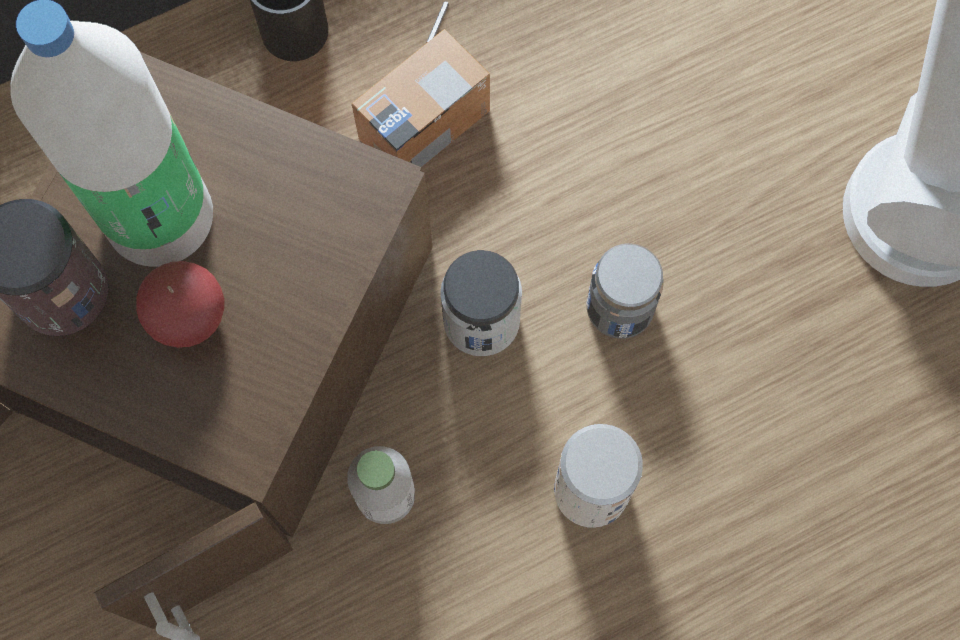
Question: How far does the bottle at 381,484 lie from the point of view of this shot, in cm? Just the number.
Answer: 113

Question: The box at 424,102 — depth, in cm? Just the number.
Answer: 127

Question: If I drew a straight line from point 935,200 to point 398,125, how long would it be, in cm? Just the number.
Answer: 47

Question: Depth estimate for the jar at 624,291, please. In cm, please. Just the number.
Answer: 119

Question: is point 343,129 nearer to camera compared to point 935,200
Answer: No.

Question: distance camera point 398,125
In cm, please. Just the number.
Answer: 126

